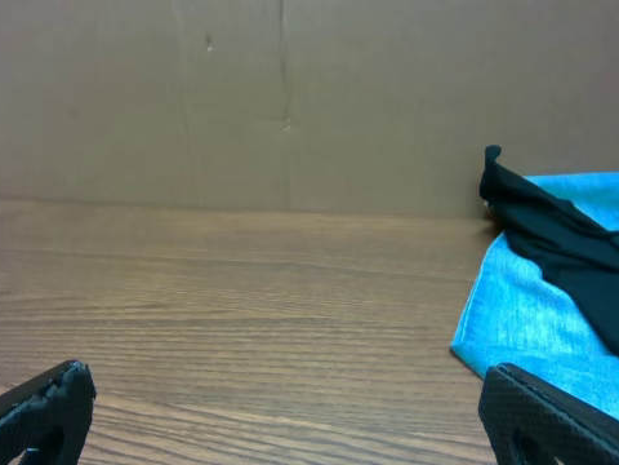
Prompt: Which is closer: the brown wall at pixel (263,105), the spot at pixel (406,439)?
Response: Closer: the spot at pixel (406,439)

